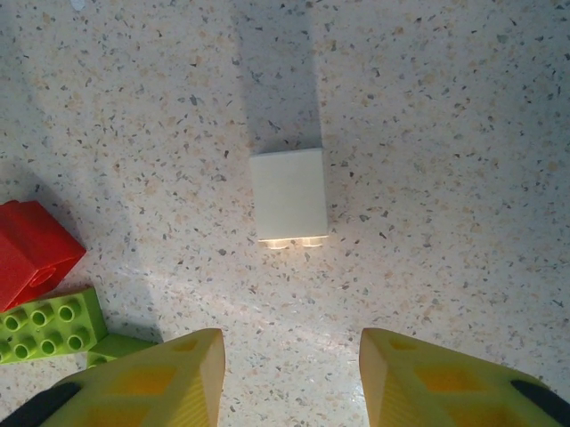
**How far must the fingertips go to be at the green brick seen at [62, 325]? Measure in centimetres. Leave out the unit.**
14.9

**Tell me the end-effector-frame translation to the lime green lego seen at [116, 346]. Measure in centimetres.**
8.9 to the left, 6.6 down and 6.1 forward

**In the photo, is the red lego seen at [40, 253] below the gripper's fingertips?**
no

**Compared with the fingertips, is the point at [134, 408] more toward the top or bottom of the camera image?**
bottom

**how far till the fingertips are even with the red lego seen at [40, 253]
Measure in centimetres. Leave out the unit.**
6.7

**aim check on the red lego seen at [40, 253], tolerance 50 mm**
no

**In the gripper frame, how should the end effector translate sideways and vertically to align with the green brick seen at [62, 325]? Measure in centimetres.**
11.9 to the left and 5.8 down

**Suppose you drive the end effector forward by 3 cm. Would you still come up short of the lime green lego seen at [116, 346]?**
yes

